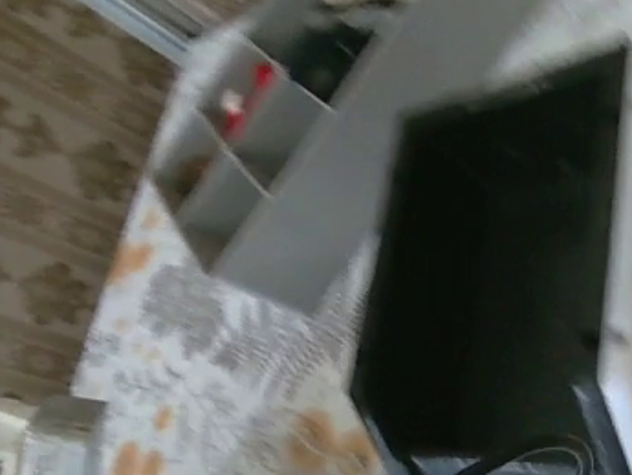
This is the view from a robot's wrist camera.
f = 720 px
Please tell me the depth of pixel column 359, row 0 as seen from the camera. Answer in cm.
Maybe 42.1 centimetres.
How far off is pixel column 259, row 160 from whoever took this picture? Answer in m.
0.486 metres or so.
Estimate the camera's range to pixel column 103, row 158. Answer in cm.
81.4 centimetres.
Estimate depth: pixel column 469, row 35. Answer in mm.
Depth: 419 millimetres.
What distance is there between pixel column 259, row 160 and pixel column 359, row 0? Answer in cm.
12.3 centimetres or so.
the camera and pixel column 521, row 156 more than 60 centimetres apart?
No.
